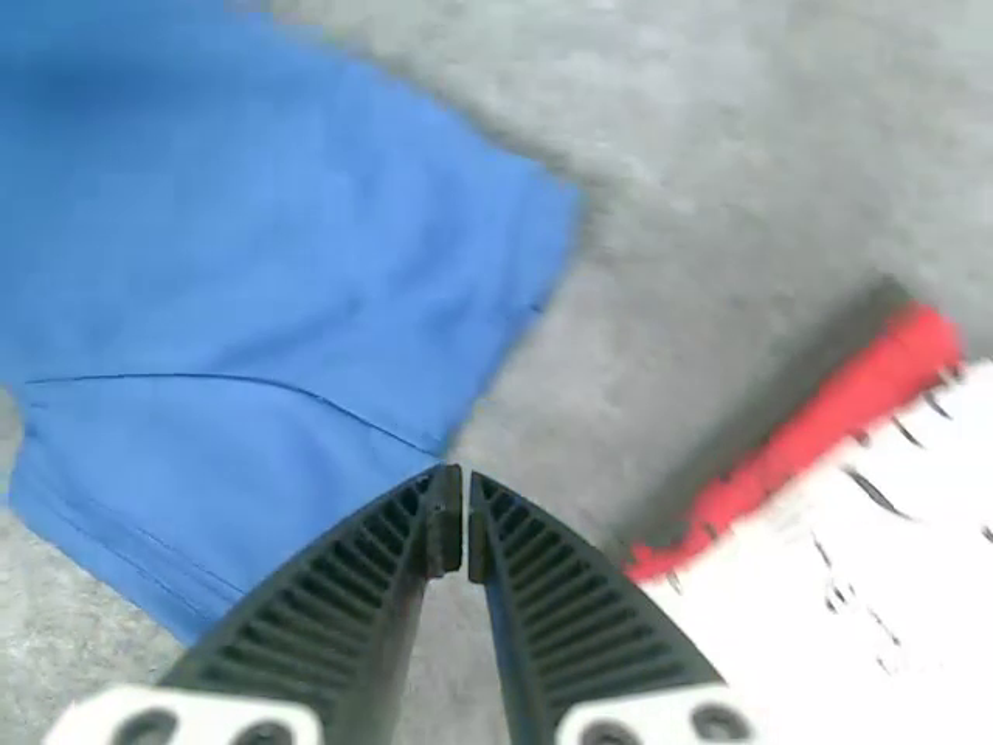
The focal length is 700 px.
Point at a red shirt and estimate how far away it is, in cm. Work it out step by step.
Location: (846, 410)
Edges: (633, 556), (951, 323)
Size in the image = √((951 − 633)² + (556 − 323)²) = 394 px
Actual size ≈ 14.3 cm
Depth = focal length × actual size / size in the image = 700 × 14.3 / 394 = 25.4 cm
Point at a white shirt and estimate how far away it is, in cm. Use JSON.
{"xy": [869, 607], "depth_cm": 24.7}
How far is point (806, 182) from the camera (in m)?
0.270
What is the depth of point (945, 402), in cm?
24.5
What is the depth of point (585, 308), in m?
0.265
